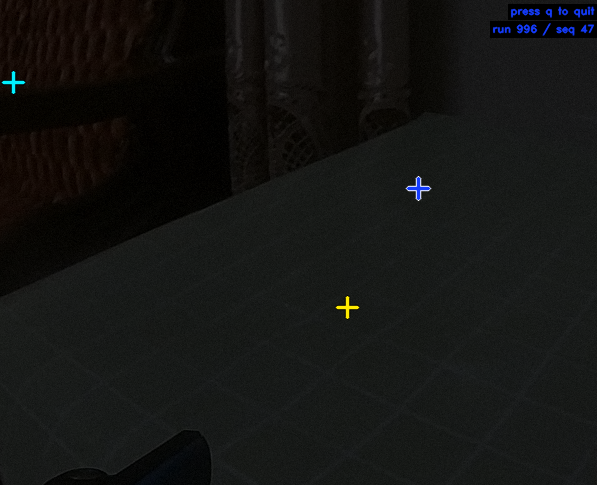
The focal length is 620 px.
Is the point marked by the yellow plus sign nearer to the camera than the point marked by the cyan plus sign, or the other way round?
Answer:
point marked by the yellow plus sign
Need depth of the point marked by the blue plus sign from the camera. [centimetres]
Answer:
47.7
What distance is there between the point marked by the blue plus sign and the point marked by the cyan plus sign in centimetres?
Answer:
97.9
